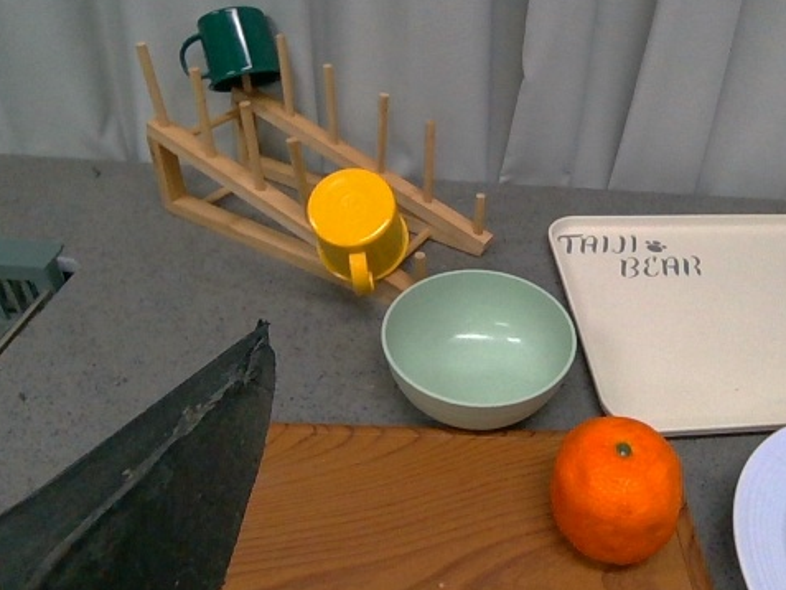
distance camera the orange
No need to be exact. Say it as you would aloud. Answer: thirty-four centimetres
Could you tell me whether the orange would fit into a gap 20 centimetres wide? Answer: yes
